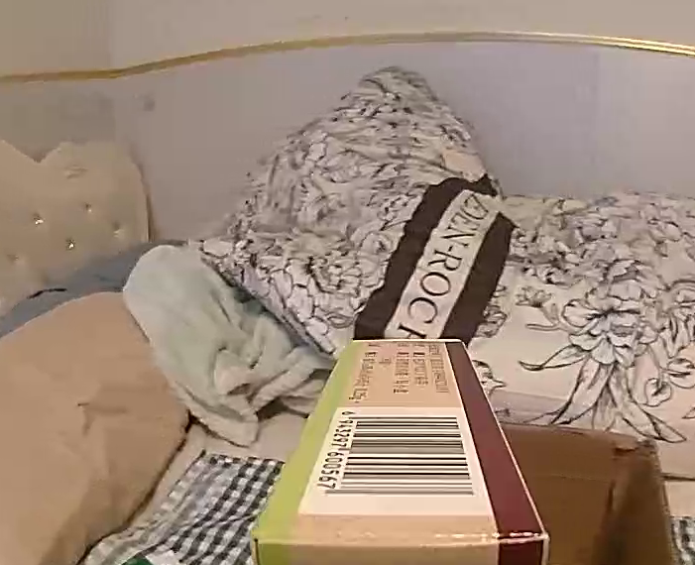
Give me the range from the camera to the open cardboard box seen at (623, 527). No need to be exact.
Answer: From the viewpoint of this photo, the open cardboard box seen at (623, 527) is 45 cm away.
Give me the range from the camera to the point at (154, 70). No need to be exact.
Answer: From the viewpoint of this photo, the point at (154, 70) is 167 cm away.
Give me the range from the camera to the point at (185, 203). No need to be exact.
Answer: From the viewpoint of this photo, the point at (185, 203) is 173 cm away.
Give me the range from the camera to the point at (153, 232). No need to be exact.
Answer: From the viewpoint of this photo, the point at (153, 232) is 180 cm away.
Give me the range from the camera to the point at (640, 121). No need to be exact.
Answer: From the viewpoint of this photo, the point at (640, 121) is 123 cm away.
